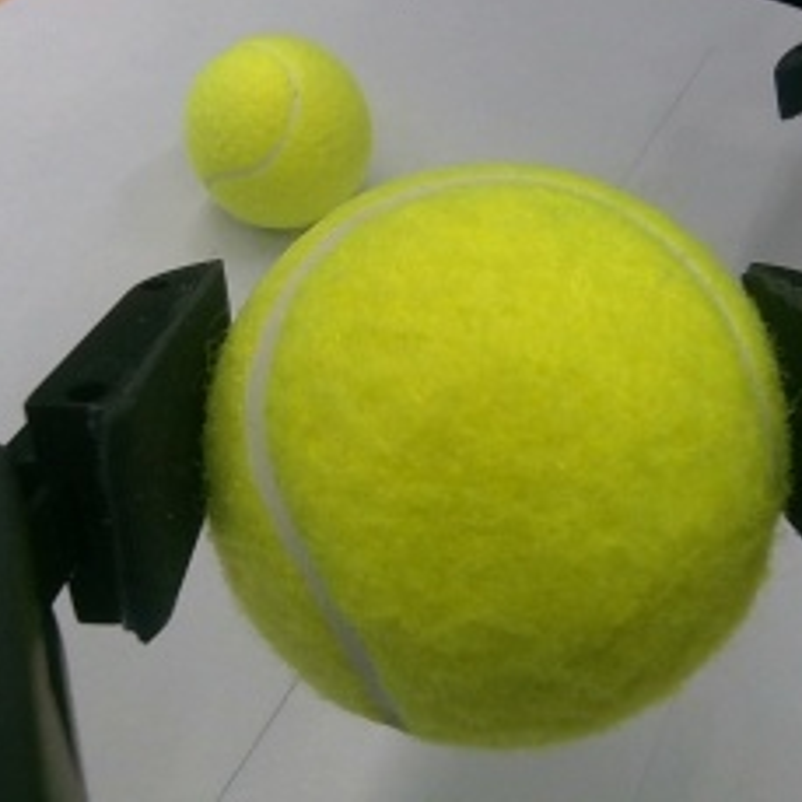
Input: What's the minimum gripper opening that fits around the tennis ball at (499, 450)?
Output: 0.068 metres
